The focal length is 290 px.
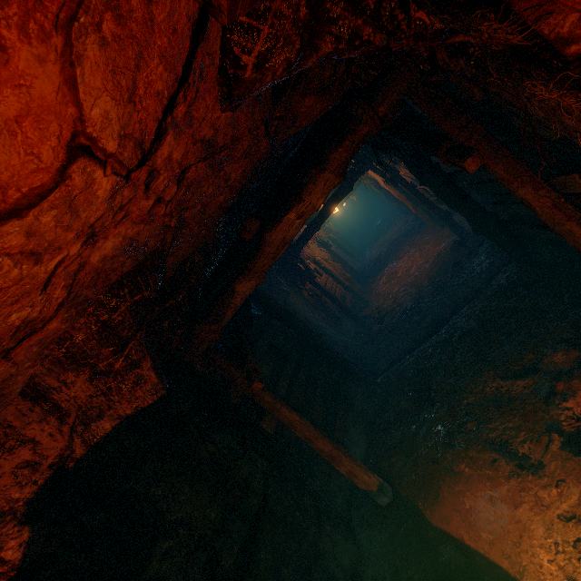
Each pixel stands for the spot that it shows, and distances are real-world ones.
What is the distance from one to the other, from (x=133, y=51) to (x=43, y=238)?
0.92 meters

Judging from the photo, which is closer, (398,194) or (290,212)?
(290,212)

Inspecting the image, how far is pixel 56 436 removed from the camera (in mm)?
2689

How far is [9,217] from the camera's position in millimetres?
1141

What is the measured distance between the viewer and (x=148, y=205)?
222 cm

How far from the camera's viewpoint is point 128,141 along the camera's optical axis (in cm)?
150

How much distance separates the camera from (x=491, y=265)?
6508 millimetres

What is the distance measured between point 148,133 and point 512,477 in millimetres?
4770

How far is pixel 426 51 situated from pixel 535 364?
13.3 ft

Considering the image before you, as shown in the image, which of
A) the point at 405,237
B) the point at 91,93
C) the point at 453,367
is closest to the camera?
the point at 91,93

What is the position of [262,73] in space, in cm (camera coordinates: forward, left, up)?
(183, 17, 137)

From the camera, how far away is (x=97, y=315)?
101 inches

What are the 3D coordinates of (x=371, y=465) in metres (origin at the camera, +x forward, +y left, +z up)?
(5.45, -1.52, -3.28)

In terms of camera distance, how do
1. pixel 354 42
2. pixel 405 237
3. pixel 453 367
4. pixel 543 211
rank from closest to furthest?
1. pixel 354 42
2. pixel 543 211
3. pixel 453 367
4. pixel 405 237

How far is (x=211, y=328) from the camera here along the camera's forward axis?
3.85 m

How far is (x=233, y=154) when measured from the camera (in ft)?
8.66

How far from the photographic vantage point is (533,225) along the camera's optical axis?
4.44 metres

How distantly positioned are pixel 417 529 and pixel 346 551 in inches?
46.3

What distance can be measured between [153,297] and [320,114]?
2.59 m

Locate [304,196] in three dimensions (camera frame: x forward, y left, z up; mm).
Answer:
(3055, -148, 988)

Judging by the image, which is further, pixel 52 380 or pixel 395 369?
pixel 395 369

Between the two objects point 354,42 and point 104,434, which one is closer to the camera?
point 354,42

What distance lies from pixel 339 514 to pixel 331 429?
138 cm
